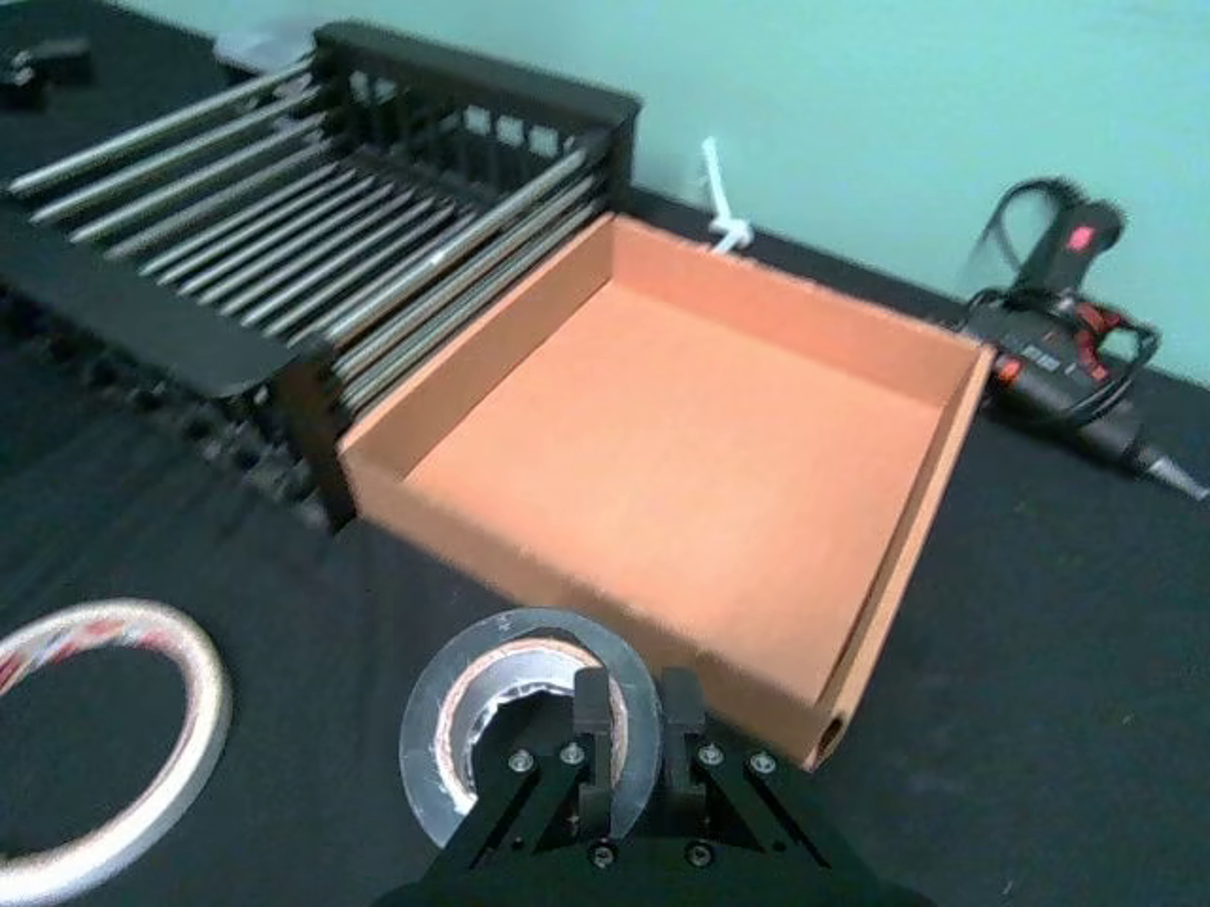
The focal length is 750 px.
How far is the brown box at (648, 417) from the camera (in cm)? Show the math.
Actual size ≈ 20.0 cm
Opposite edges: (477, 321), (912, 566)
Apparent size = √((912 − 477)² + (566 − 321)²) = 499 px
Distance from the camera = focal length × actual size / apparent size = 750 × 20.0 / 499 = 30.1 cm
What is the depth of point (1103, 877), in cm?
21.9
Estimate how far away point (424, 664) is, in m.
0.260
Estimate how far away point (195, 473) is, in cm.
31.6
